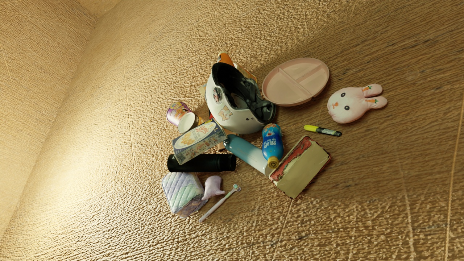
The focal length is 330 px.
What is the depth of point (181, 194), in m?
1.18
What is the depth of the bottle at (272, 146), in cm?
100.3
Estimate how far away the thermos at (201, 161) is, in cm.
119.0
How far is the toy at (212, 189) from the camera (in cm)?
114.3
